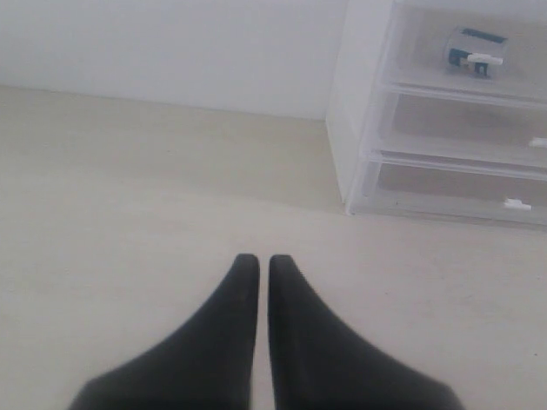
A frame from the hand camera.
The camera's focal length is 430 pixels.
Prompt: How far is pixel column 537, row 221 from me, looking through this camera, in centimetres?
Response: 48.8

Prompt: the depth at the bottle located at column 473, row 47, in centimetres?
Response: 38.3

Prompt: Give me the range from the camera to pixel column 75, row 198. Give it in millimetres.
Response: 434

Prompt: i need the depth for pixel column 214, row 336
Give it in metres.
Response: 0.073

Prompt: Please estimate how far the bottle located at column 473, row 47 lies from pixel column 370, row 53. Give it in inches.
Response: 3.6

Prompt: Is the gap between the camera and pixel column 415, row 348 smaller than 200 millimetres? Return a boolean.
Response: False

